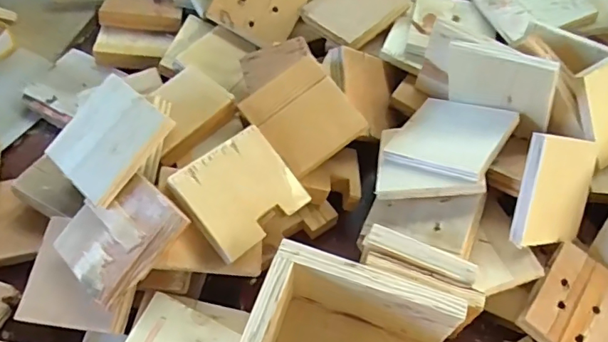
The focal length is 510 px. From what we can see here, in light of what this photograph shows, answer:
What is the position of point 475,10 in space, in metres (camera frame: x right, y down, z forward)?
(0.184, -0.172, 0.546)

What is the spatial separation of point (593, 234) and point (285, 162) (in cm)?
28.2

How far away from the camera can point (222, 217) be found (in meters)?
0.408

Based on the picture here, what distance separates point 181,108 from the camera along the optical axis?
0.473m

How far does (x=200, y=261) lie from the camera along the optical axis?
1.327 feet

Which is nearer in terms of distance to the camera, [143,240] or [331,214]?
[143,240]

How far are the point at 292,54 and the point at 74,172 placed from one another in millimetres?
236

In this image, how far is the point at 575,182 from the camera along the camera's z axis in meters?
0.437

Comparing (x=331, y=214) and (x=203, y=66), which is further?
(x=203, y=66)

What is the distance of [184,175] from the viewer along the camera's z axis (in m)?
0.408

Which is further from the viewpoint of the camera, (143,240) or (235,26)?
(235,26)

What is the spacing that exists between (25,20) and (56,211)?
1.078 ft

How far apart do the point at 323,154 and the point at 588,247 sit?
9.83 inches

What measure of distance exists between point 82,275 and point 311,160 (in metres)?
0.208

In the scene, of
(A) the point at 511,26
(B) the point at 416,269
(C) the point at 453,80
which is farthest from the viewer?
(A) the point at 511,26

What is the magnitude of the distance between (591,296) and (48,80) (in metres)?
0.578

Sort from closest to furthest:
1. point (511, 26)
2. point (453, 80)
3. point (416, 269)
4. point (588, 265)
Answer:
point (416, 269), point (588, 265), point (453, 80), point (511, 26)

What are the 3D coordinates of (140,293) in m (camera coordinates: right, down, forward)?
(-0.133, 0.100, 0.415)

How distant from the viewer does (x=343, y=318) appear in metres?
0.432

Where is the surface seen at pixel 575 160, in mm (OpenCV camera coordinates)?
(225, -9, 422)

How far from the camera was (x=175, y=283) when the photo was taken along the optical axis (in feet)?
1.356

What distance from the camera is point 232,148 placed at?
430 mm

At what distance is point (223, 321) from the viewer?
0.421 metres
